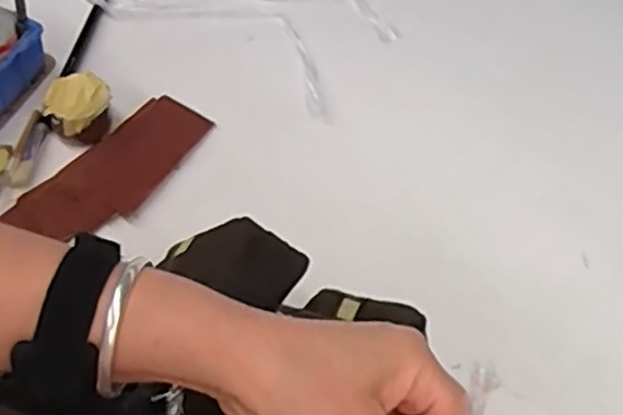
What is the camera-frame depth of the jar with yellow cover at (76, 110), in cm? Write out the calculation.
Edges: (41, 106), (110, 106)
Real size across the view ≈ 7.2 cm
Apparent size = 110 − 41 = 69 px
Focal length ≈ 700 px
Distance from the camera = focal length × real size ÷ apparent size = 700 × 7.2 ÷ 69 = 73.0 cm
